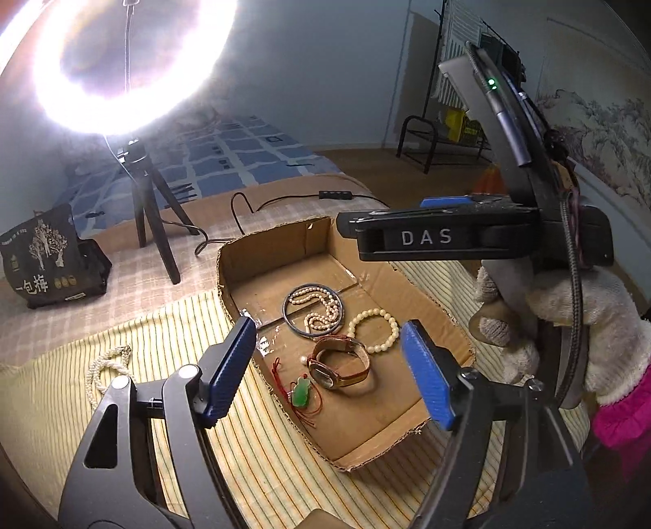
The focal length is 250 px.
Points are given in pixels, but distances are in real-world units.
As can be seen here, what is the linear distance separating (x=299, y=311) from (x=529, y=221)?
0.255 metres

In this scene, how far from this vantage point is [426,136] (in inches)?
64.10

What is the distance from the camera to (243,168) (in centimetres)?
64.8

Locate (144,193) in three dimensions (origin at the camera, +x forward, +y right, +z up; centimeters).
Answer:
(25.9, -23.9, 8.3)

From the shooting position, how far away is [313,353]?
0.757ft

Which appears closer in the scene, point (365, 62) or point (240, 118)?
point (240, 118)

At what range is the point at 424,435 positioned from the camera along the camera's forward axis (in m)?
0.190

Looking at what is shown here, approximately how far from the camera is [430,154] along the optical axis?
158.6 centimetres

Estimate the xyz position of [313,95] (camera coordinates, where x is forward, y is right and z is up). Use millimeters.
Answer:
(1477, -83, 1115)

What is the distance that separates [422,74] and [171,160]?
2132 mm

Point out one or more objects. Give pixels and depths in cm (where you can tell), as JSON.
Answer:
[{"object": "tripod", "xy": [150, 220], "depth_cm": 27.7}, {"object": "dark bangle", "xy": [289, 322]}, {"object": "pearl strand", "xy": [321, 311]}, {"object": "cardboard box", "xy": [390, 281], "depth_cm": 28.5}, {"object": "black bag", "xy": [44, 261]}, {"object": "cream bead bracelet", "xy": [380, 330]}]

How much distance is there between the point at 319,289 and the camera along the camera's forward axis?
0.310 metres

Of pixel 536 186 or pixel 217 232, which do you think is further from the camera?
pixel 217 232

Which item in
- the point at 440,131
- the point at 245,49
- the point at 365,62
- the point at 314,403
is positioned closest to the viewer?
the point at 314,403

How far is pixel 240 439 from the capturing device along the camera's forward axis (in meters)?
0.174

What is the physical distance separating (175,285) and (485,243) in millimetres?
353

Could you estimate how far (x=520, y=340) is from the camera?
4.36 inches

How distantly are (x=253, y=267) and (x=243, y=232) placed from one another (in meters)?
0.113
